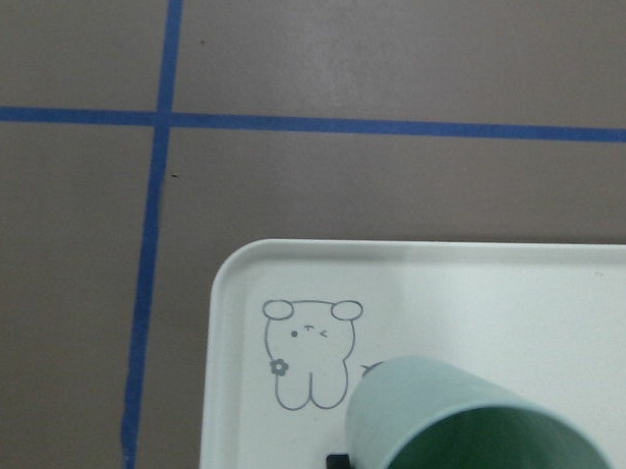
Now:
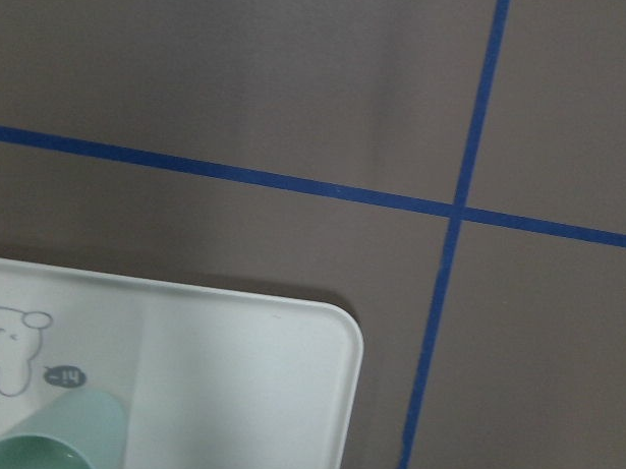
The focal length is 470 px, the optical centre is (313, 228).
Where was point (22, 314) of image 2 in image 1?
[331, 306]
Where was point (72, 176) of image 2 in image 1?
[360, 153]
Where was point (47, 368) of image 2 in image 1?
[365, 367]
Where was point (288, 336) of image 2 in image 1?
[616, 293]
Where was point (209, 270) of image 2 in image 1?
[513, 231]
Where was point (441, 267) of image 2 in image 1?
out of view
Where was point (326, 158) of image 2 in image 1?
[600, 101]
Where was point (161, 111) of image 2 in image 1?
[434, 79]
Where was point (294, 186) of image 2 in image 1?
[578, 132]
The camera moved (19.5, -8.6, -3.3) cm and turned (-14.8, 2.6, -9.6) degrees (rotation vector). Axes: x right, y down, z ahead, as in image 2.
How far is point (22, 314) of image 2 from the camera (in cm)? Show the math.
Match in image 1: (331, 306)
Lens distortion: small
With the camera's turn undone = (331, 306) rotated by (14.8, -2.6, 9.6) degrees = (307, 184)
Disparity in x = 307 - 22 = 285 px
Pixels from centre = 307 - 313 = -6 px
Depth = (focal length * move right - pixels from centre * move ahead) / disparity = (470 * 19.5 - (-6) * (-3.3)) / 285 = (9165 - 19.8) / 285 = 9145.2 / 285 = 32.1 cm
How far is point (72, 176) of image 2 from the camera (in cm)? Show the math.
Match in image 1: (360, 153)
Lens distortion: small
With the camera's turn undone = (360, 153) rotated by (14.8, -2.6, 9.6) degrees = (365, 29)
Disparity in x = 365 - 72 = 293 px
Pixels from centre = 365 - 313 = 52 px
Depth = (focal length * move right - pixels from centre * move ahead) / disparity = (470 * 19.5 - 52 * (-3.3)) / 293 = (9165 - (-171.6)) / 293 = 9336.6 / 293 = 31.9 cm
